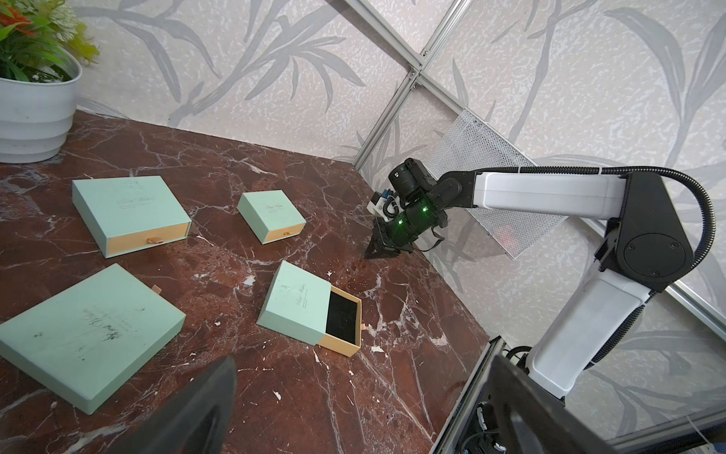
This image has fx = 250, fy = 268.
<question>What is the separation between the fingertips and the drawer at column 342, row 314? Round it.</question>
<answer>around 14 in</answer>
